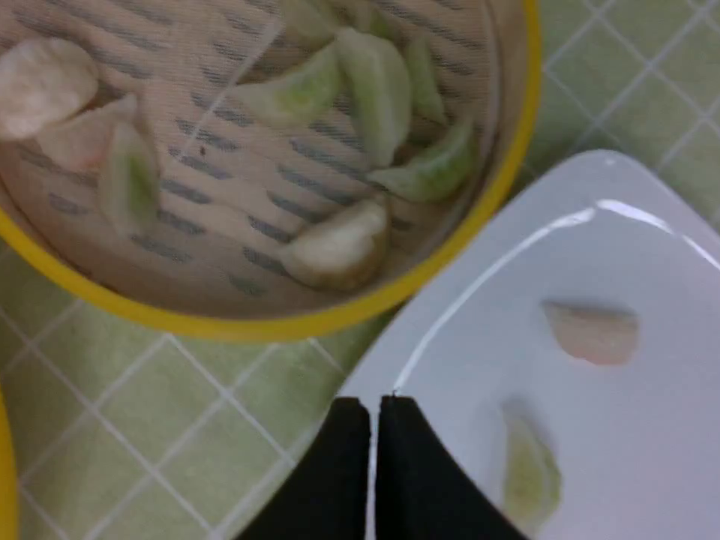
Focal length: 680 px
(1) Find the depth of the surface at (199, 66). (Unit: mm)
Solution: 334 millimetres
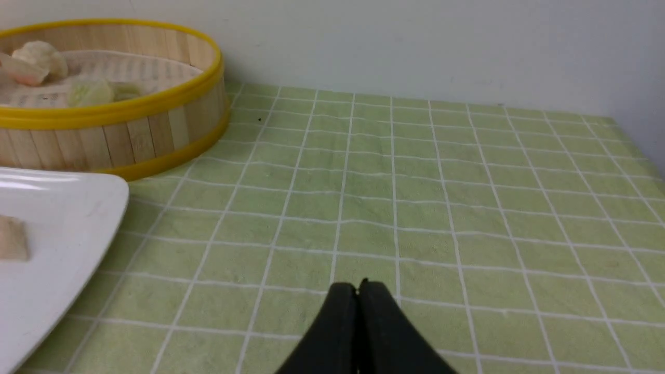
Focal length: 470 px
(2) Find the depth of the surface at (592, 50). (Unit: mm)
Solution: 556 millimetres
